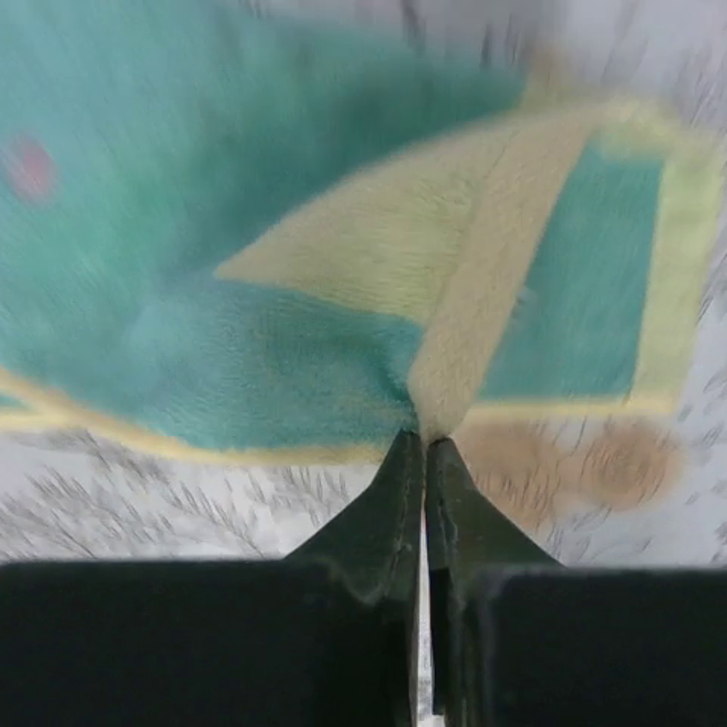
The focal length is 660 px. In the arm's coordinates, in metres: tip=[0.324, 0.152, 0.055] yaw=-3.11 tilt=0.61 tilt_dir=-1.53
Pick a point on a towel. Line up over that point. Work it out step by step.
Towel: pixel (208, 230)
Where the gripper would land: (428, 405)
Error right in the picture ≈ -0.064 m
Error up in the picture ≈ 0.045 m
Picture right, in the arm's axes = (cos(yaw), sin(yaw)) = (cos(-3.11), sin(-3.11)) = (-1.000, -0.032)
Picture up, in the arm's axes = (-sin(yaw), cos(yaw)) = (0.032, -1.000)
Move = error right * picture right + error up * picture up = -0.064 * (-1.000, -0.032) + 0.045 * (0.032, -1.000) = (0.065, -0.043) m
Goal = tip + move = (0.324, 0.152) + (0.065, -0.043) = (0.389, 0.109) m
Length of the move = sqrt(0.065^2 + (-0.043)^2) = 0.078 m
Lined up before moving (within 0.02 m)? 0.078 >= 0.02, so no
